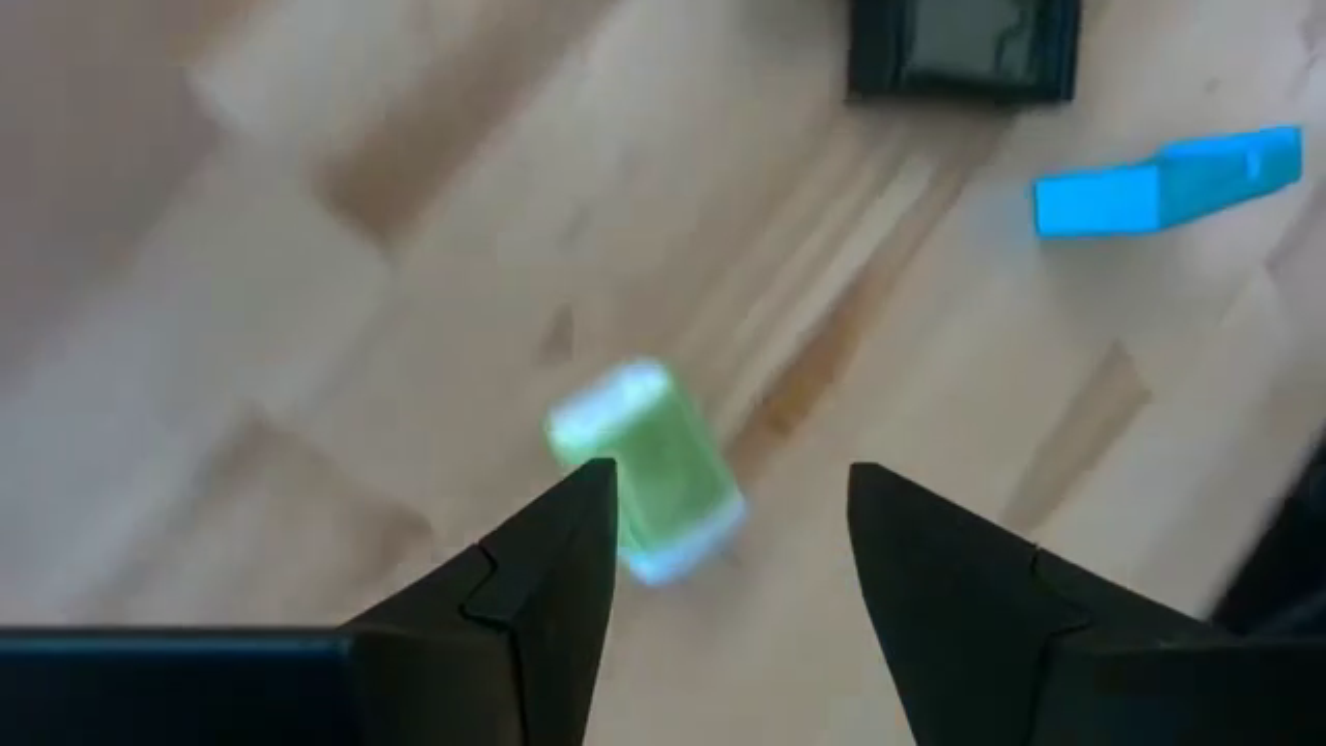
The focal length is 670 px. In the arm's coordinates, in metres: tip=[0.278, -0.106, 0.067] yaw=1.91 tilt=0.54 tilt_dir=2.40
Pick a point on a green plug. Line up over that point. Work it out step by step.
Green plug: pixel (647, 467)
Going straight down, the gripper lands at: (649, 459)
Offset right in the picture ≈ 0.000 m
Offset up in the picture ≈ -0.002 m
Picture right, in the arm's axes = (cos(yaw), sin(yaw)) = (cos(1.91), sin(1.91)) = (-0.333, 0.943)
Picture up, in the arm's axes = (-sin(yaw), cos(yaw)) = (-0.943, -0.333)
Move = offset right × picture right + offset up × picture up = 0.000 × (-0.333, 0.943) + (-0.002) × (-0.943, -0.333) = (0.002, 0.001) m
Target = tip + move = (0.278, -0.106) + (0.002, 0.001) = (0.280, -0.105) m
Distance to move = √(0.002² + 0.001²) = 0.002 m
Lined up to begin with (within 0.02 m)? 0.002 < 0.02, so yes
